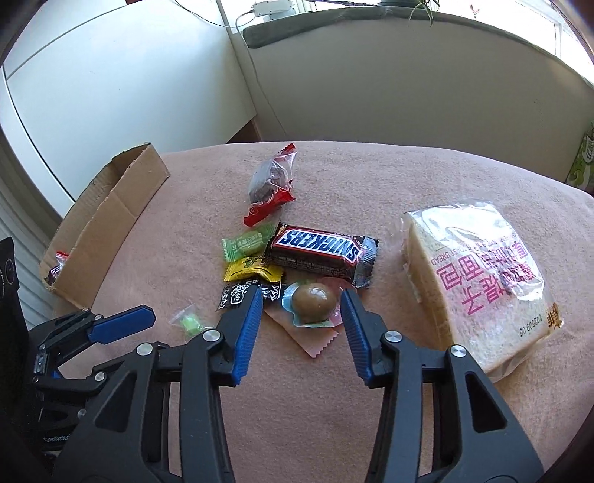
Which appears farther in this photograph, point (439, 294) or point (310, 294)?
point (310, 294)

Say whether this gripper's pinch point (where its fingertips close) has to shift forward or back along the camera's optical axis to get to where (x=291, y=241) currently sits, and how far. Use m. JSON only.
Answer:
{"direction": "forward", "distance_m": 0.024}

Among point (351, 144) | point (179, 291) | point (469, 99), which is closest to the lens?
point (179, 291)

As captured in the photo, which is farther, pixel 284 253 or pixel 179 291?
pixel 179 291

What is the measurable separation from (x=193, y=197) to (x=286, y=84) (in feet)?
1.711

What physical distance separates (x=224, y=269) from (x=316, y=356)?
0.101 metres

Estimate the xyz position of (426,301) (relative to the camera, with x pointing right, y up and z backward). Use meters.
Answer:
(0.073, -0.038, -0.112)

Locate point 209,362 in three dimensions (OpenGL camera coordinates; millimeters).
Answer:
(-30, -43, -64)

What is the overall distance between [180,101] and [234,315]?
56.8 cm

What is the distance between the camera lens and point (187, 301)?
16.6cm

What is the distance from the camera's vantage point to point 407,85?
1.468 feet

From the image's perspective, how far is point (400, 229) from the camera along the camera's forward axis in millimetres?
163

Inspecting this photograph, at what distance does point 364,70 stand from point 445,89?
0.219 metres

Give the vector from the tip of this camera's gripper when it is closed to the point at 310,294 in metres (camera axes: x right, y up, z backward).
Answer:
(0.006, 0.002, -0.002)

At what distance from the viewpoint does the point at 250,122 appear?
72.3 centimetres

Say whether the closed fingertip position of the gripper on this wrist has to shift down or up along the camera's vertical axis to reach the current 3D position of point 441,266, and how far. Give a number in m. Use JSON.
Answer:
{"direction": "up", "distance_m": 0.021}

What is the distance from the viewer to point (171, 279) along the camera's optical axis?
183mm

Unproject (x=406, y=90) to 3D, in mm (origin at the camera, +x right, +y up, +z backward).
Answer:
(278, 374, -459)

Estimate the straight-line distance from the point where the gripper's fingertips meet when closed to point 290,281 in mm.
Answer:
28

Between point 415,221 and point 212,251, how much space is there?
0.163 metres

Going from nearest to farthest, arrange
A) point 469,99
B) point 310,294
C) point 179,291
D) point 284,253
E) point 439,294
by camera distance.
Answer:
1. point 439,294
2. point 310,294
3. point 284,253
4. point 179,291
5. point 469,99

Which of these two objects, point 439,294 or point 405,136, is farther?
point 405,136

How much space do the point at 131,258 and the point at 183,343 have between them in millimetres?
145

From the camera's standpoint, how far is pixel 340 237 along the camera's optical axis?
0.150 meters

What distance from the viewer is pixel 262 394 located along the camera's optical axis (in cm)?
11.2

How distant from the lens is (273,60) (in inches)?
20.50

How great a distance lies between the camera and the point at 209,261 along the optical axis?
187mm
